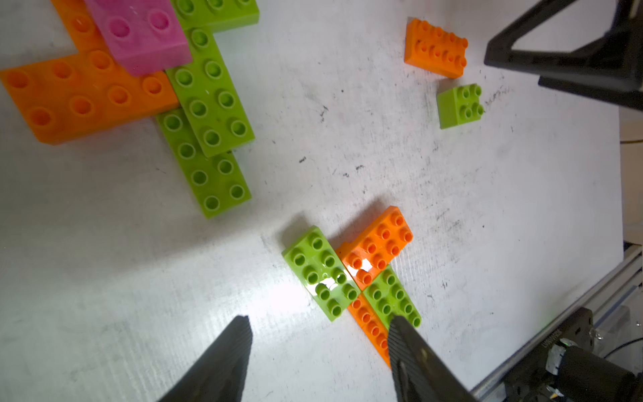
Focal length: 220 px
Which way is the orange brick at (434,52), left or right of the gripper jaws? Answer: right
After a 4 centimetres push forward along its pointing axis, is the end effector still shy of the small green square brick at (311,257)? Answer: Yes.
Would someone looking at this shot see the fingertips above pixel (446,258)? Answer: No.
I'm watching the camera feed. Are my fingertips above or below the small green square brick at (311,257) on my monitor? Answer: Below.
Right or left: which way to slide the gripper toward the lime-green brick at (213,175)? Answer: left
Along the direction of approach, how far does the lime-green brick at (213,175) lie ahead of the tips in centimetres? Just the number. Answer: 6.9
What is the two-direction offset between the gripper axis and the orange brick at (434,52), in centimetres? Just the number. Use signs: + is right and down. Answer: 9.9, -10.7
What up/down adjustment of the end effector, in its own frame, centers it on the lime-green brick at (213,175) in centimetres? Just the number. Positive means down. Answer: -3.8
